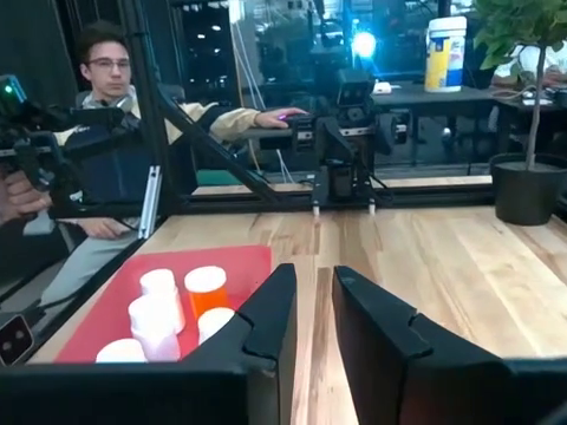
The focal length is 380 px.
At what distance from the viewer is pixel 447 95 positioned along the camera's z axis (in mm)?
1162

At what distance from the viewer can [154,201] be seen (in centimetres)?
73.7

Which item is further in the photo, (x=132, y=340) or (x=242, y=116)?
(x=242, y=116)

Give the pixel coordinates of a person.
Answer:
(111, 108)

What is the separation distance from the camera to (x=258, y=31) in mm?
3172

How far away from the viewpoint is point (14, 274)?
201.6 centimetres

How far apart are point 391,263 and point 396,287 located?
0.200 ft

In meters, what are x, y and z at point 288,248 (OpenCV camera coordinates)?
(0.009, 0.059, 0.626)

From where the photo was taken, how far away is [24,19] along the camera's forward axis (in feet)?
6.66

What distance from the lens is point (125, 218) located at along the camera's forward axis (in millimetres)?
854

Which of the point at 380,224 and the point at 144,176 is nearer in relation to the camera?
the point at 380,224

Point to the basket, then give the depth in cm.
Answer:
(241, 259), 49.9 cm

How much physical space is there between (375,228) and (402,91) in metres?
0.78

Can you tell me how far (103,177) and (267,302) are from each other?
896 millimetres

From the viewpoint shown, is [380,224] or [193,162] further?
[193,162]

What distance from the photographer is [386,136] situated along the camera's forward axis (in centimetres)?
54.3

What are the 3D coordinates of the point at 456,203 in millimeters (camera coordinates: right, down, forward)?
(335, -17, 736)

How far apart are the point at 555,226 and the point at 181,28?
3.33 meters

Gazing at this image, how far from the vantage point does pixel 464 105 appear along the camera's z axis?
45.26 inches
